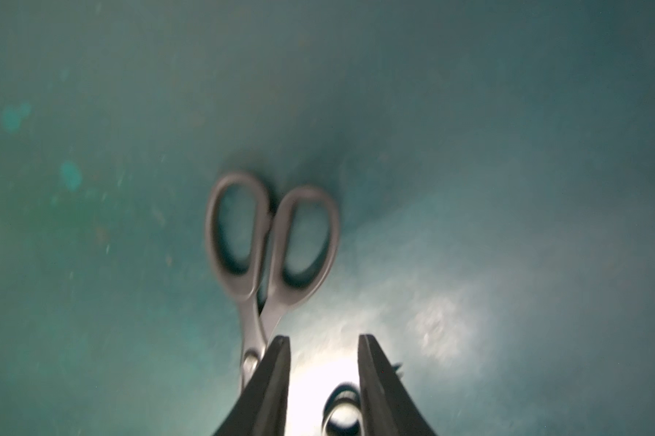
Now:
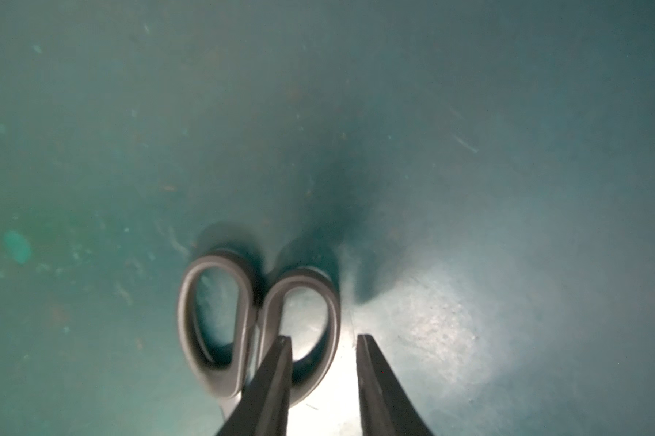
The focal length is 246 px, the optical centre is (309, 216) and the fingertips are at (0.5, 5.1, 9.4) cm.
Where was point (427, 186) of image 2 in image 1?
[412, 120]
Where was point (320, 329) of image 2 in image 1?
[324, 240]
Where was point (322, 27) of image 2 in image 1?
out of view
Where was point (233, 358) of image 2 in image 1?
[250, 265]
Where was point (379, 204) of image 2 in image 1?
[371, 133]
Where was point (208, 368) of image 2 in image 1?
[229, 275]
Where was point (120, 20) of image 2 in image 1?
out of view
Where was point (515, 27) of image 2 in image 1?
out of view
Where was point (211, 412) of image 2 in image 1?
[229, 320]
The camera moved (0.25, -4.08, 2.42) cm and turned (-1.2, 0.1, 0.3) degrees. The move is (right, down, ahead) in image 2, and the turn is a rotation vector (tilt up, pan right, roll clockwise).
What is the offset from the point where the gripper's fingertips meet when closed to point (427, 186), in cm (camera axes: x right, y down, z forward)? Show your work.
Match in image 1: (412, 120)
Lens distortion: small, but non-square pixels can throw off triangulation
Depth ≈ 10.6 cm
Right of the camera = (x − centre x) × depth ÷ focal length = (427 − 309) × 10.6 ÷ 246 = 5.1 cm
Down from the camera = (y − centre y) × depth ÷ focal length = (186 − 216) × 10.6 ÷ 246 = -1.3 cm
Offset = (right, down, depth) − fingertips = (5.1, -1.3, 10.6) − (0.5, 5.1, 9.4) = (4.6, -6.4, 1.2) cm
Would closing now pinch that exact spot? no
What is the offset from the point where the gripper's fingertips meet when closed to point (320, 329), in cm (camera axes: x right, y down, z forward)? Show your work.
Match in image 1: (324, 240)
Lens distortion: small
Without the rotation = (324, 240) rotated by (1.2, -0.1, -0.3) degrees = (324, 235)
Shift in y = 235 − 329 = -94 px
Pixels from centre = 235 − 216 = 19 px
Depth = (focal length × move down − pixels from centre × move ahead) ÷ shift = (246 × (-4.08) − 19 × 2.42) ÷ (-94) = (-1003.68 − 45.98) ÷ (-94) = -1049.66 ÷ (-94) = 11.2 cm
Right of the camera ≈ 0.5 cm
Down from the camera ≈ 4.8 cm
Offset = (right, down, depth) − fingertips = (0.5, 4.8, 11.2) − (0.5, 5.1, 9.4) = (0.0, -0.3, 1.8) cm
Would closing now pinch that exact spot? no
